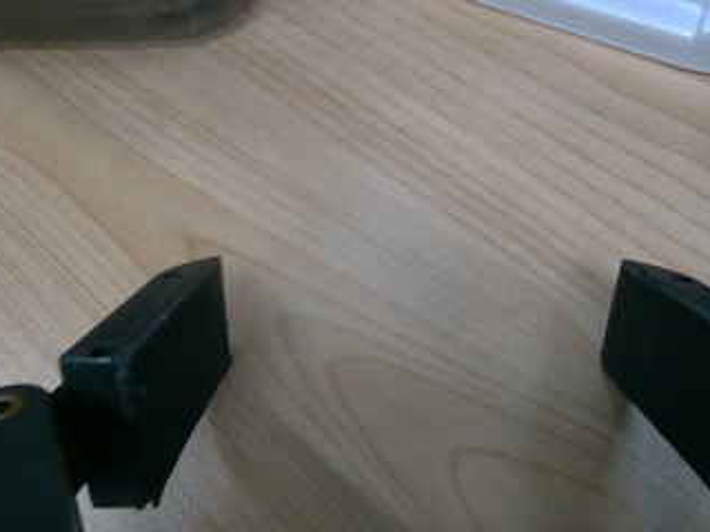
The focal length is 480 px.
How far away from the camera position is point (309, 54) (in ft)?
0.478

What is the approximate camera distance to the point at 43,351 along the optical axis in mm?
104

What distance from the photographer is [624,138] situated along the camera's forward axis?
0.127 m

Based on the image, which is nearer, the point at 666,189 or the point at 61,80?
the point at 666,189

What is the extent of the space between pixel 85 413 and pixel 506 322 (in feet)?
0.262

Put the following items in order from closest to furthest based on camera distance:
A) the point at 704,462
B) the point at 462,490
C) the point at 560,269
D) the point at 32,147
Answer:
1. the point at 704,462
2. the point at 462,490
3. the point at 560,269
4. the point at 32,147

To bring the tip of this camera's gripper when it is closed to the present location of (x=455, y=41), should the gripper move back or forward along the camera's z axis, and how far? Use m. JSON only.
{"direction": "forward", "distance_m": 0.035}

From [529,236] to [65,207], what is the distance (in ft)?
0.375

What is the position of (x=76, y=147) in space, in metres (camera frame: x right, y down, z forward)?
(-0.075, -0.032, 0.131)

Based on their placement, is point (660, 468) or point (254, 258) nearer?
point (660, 468)

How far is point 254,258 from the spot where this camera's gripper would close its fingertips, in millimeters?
36

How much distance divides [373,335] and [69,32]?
0.136m

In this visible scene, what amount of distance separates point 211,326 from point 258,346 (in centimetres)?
2.2

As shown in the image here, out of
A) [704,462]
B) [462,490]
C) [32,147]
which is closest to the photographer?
[704,462]

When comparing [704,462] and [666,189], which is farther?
[666,189]

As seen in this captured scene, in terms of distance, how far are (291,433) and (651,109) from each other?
128mm

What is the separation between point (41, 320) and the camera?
0.354 ft

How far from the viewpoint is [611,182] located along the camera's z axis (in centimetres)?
12.1

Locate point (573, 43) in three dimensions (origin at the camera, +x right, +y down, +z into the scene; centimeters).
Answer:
(6.7, -6.9, 14.5)

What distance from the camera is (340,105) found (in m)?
0.136

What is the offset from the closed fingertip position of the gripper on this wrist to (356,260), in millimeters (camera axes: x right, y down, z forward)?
(-11, -8, 0)

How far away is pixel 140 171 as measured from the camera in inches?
4.97

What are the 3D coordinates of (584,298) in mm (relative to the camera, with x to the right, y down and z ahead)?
(51, 7, 106)

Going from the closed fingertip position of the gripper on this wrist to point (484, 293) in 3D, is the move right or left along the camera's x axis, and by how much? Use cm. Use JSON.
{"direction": "right", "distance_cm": 1.7}

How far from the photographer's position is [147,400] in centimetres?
6.4

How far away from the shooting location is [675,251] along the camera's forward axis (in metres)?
0.111

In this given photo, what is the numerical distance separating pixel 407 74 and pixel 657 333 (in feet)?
0.326
